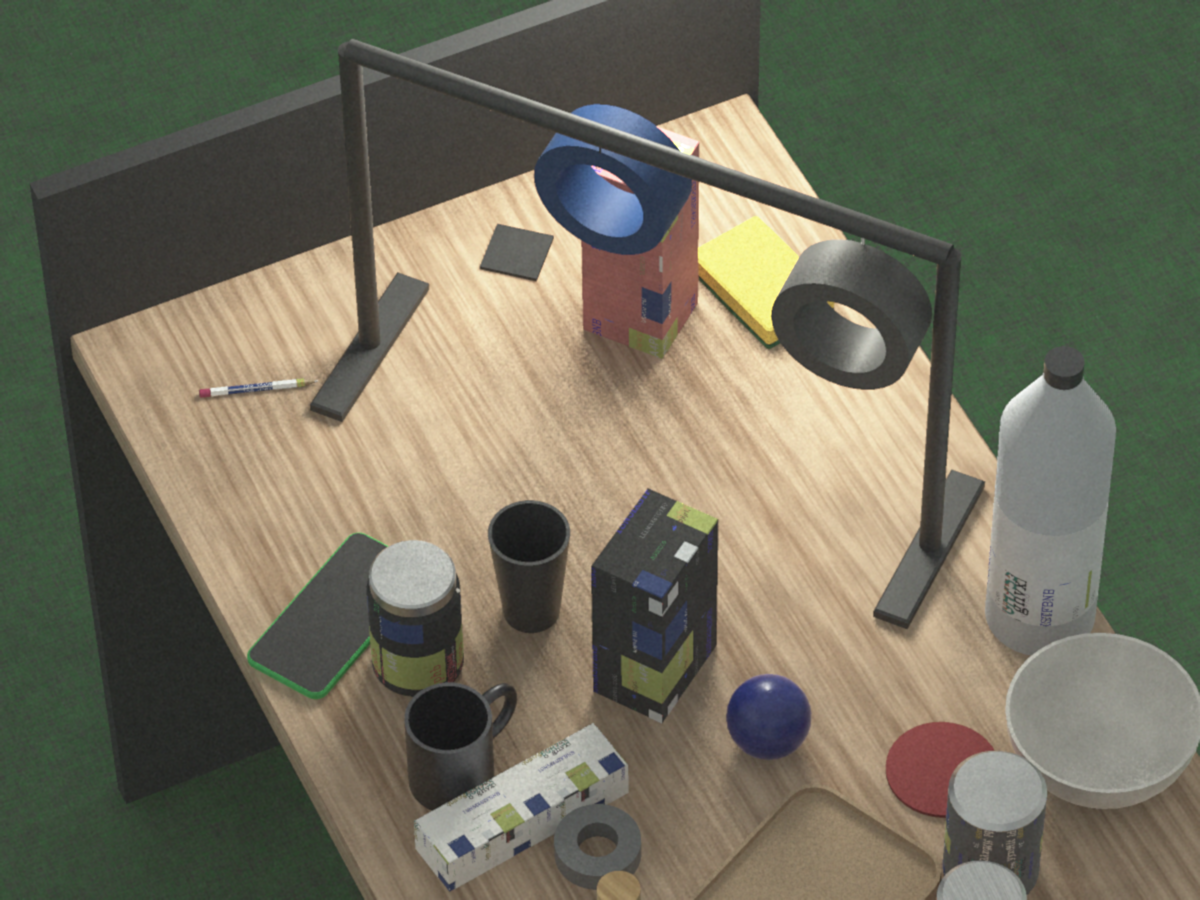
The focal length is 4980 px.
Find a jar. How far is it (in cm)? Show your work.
Location: (414, 617)
Edge pixels: (409, 540), (420, 690)
Span in pixels = sqrt((420 - 409)**2 + (690 - 540)**2) = 150 px
Real span ~ 12.4 cm
Depth = focal length * real span / span in pixels = 4980 * 12.4 / 150 = 411.7 cm
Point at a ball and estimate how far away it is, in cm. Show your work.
Location: (768, 716)
Edge pixels: (739, 687), (798, 746)
Span in pixels = sqrt((798 - 739)**2 + (746 - 687)**2) = 83 px
Real span ~ 6.5 cm
Depth = focal length * real span / span in pixels = 4980 * 6.5 / 83 = 390.0 cm
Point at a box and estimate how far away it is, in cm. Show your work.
Location: (519, 806)
Edge pixels: (425, 859), (618, 753)
Span in pixels = sqrt((618 - 425)**2 + (859 - 753)**2) = 220 px
Real span ~ 17.1 cm
Depth = focal length * real span / span in pixels = 4980 * 17.1 / 220 = 387.1 cm
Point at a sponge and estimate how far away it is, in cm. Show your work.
Location: (748, 274)
Edge pixels: (726, 308), (788, 246)
Span in pixels = sqrt((788 - 726)**2 + (308 - 246)**2) = 88 px
Real span ~ 7.7 cm
Depth = focal length * real span / span in pixels = 4980 * 7.7 / 88 = 435.8 cm
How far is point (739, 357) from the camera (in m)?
4.148
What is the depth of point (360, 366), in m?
4.130
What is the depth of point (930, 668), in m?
3.943
